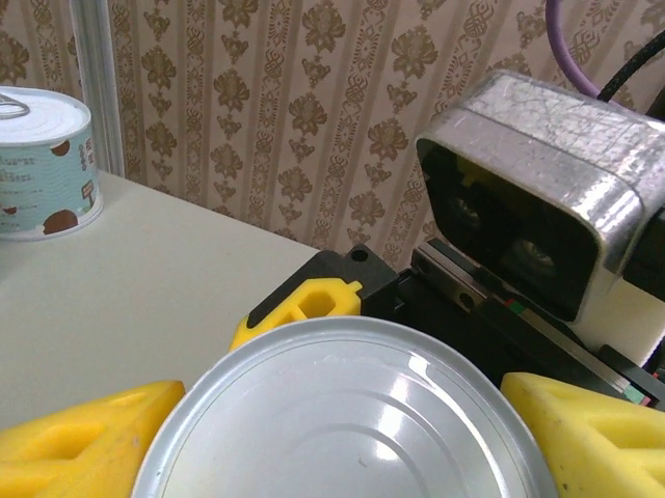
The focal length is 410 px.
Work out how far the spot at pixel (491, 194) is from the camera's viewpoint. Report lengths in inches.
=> 3.1 in
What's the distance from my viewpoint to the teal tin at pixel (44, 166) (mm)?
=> 215 mm
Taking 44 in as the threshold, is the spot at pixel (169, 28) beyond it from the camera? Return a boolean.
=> false
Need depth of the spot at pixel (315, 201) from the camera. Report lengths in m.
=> 0.763 m
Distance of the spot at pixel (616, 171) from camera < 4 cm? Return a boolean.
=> false
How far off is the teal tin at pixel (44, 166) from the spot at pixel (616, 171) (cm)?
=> 25.5 cm
